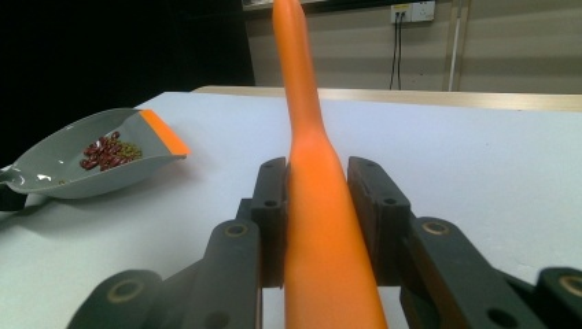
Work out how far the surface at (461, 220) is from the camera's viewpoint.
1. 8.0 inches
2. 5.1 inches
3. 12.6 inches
1
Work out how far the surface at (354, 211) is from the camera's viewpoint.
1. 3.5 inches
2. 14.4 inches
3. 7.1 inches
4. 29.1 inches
1
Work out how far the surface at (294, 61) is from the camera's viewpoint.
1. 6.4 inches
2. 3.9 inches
1
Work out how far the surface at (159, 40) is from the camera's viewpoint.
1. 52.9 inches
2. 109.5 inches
1
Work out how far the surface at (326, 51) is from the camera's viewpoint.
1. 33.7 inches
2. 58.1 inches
2
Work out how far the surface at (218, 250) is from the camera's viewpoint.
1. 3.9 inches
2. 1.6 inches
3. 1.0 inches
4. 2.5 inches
4
